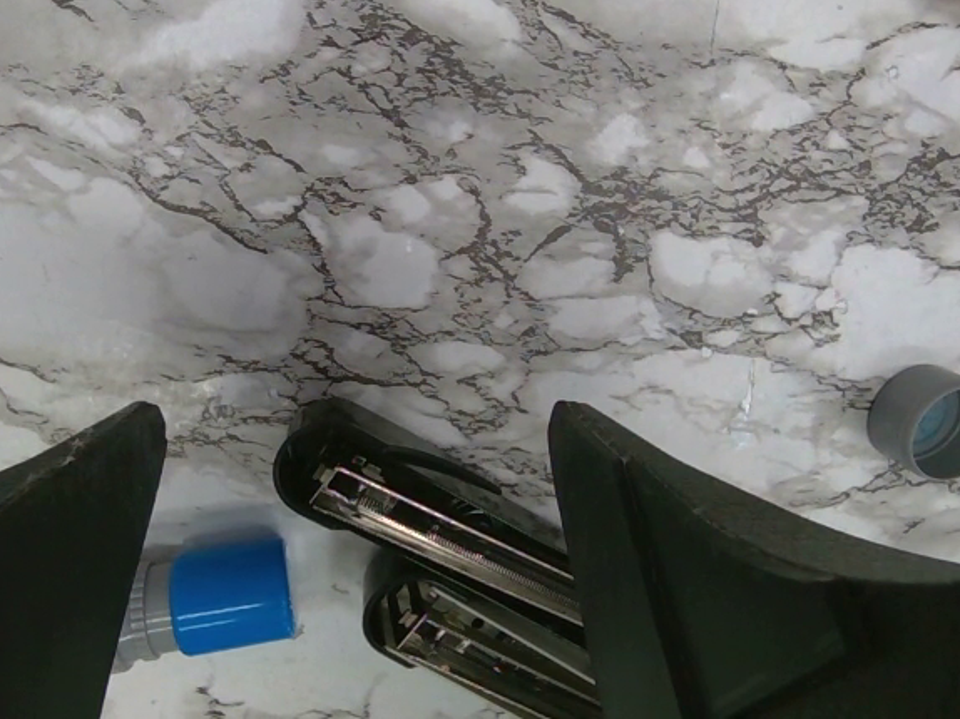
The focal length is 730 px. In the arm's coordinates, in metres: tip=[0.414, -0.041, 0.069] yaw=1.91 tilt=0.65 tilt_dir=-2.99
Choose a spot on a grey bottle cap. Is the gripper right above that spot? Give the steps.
Grey bottle cap: pixel (937, 413)
Where the gripper would land: (340, 349)
Gap right in the image ≈ 0.188 m
Gap up in the image ≈ -0.028 m
Image right, in the arm's axes = (cos(yaw), sin(yaw)) = (cos(1.91), sin(1.91)) = (-0.333, 0.943)
Image up, in the arm's axes = (-sin(yaw), cos(yaw)) = (-0.943, -0.333)
Move = gap right × image right + gap up × image up = 0.188 × (-0.333, 0.943) + (-0.028) × (-0.943, -0.333) = (-0.036, 0.187) m
Target = tip + move = (0.414, -0.041) + (-0.036, 0.187) = (0.378, 0.146) m
Distance to move = √((-0.036)² + 0.187²) = 0.190 m
Lined up (within 0.02 m)? 0.190 ≥ 0.02, so no
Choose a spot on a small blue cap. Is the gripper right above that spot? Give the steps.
Small blue cap: pixel (228, 592)
Where the gripper would land: (340, 349)
Gap right in the image ≈ -0.032 m
Gap up in the image ≈ -0.061 m
Image right, in the arm's axes = (cos(yaw), sin(yaw)) = (cos(1.91), sin(1.91)) = (-0.333, 0.943)
Image up, in the arm's axes = (-sin(yaw), cos(yaw)) = (-0.943, -0.333)
Move = gap right × image right + gap up × image up = -0.032 × (-0.333, 0.943) + (-0.061) × (-0.943, -0.333) = (0.068, -0.010) m
Target = tip + move = (0.414, -0.041) + (0.068, -0.010) = (0.482, -0.051) m
Distance to move = √(0.068² + (-0.010)²) = 0.069 m
Lined up (within 0.02 m)? 0.069 ≥ 0.02, so no
